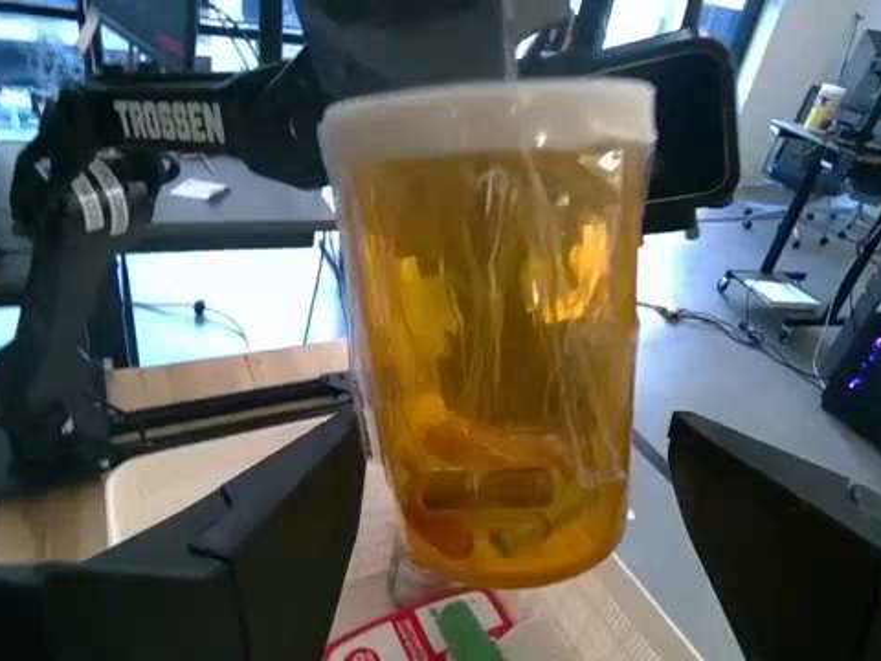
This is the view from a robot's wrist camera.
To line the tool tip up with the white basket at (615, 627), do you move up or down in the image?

Down.

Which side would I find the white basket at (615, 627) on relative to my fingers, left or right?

Easy: right.

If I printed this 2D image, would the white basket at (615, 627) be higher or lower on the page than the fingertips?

In the 2D image, the white basket at (615, 627) appears lower than the fingertips.

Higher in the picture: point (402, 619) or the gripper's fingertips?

The gripper's fingertips are higher in the picture.

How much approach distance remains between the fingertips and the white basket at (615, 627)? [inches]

Something like 9.2 inches.

